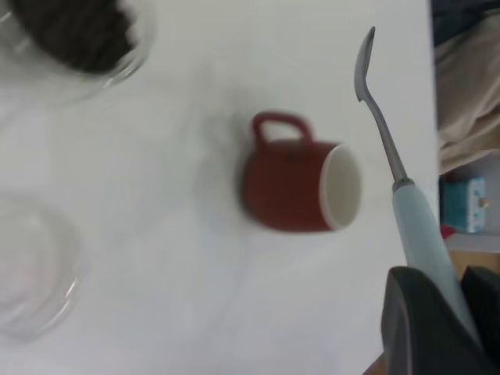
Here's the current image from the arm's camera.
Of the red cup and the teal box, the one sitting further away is the teal box.
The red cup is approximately 11.2 cm in width.
